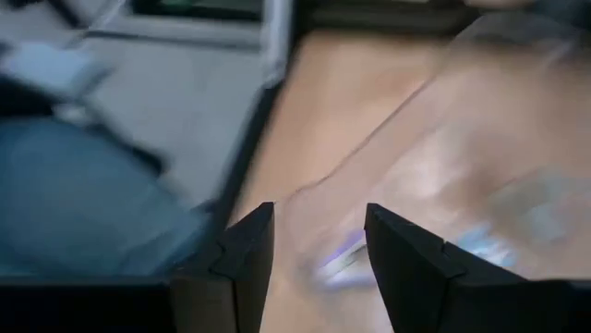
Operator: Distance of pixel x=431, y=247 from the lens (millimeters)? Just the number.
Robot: 72
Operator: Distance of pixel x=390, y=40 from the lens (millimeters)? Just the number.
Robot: 407
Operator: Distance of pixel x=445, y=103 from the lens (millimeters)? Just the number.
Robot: 345
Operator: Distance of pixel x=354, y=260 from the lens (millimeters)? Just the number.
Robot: 262
